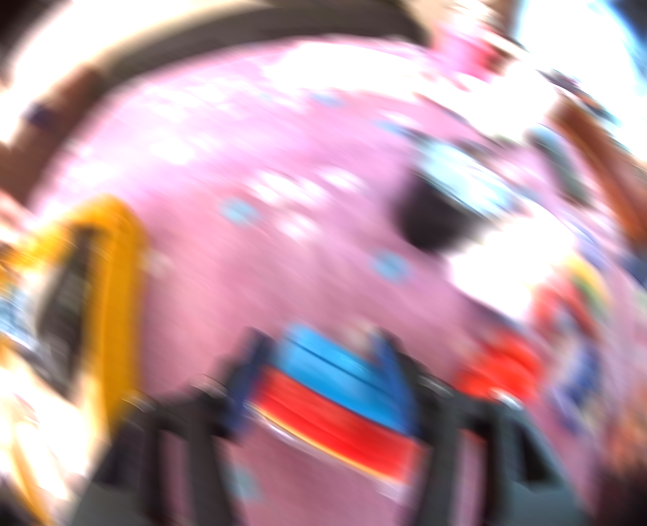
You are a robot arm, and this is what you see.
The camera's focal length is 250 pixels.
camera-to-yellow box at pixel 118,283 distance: 11.3cm.
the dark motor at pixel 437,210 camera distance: 12.6cm.
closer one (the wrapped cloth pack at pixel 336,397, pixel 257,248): The wrapped cloth pack at pixel 336,397.
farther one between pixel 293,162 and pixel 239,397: Pixel 293,162.
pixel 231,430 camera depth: 6.1cm.
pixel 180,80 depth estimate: 29.6cm.
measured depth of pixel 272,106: 22.8cm.
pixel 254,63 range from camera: 30.4cm.
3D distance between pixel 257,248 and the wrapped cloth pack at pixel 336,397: 10.2cm.
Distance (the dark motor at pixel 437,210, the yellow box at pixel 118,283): 19.3cm.
